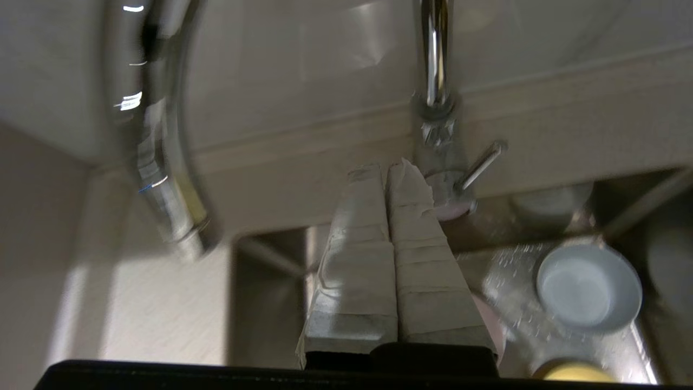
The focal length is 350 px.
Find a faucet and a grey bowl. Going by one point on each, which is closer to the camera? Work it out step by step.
Faucet: pixel (433, 65), depth ≈ 24.3 cm
Grey bowl: pixel (587, 284), depth ≈ 48.6 cm
Compare the depths: 24.3 < 48.6
Answer: faucet
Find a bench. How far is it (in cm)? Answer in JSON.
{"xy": [569, 146], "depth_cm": 36.5}
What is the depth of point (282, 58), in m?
0.315
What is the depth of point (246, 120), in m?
0.386
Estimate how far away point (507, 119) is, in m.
0.387
